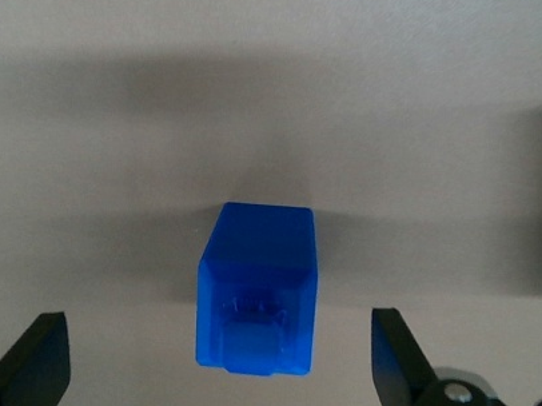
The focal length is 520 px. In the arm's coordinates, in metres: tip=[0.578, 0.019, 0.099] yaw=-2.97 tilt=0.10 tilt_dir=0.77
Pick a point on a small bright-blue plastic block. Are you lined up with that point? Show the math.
Small bright-blue plastic block: pixel (258, 277)
Spot straight below the gripper: (241, 248)
Offset right in the picture ≈ 0.008 m
Offset up in the picture ≈ -0.006 m
Picture right, in the arm's axes = (cos(yaw), sin(yaw)) = (cos(-2.97), sin(-2.97)) = (-0.985, -0.171)
Picture up, in the arm's axes = (-sin(yaw), cos(yaw)) = (0.171, -0.985)
Move = offset right * picture right + offset up * picture up = 0.008 * (-0.985, -0.171) + (-0.006) * (0.171, -0.985) = (-0.009, 0.005) m
Goal = tip + move = (0.578, 0.019) + (-0.009, 0.005) = (0.569, 0.024) m
Distance to move = sqrt((-0.009)^2 + 0.005^2) = 0.010 m
Lined up (within 0.02 m)? 0.010 < 0.02, so yes
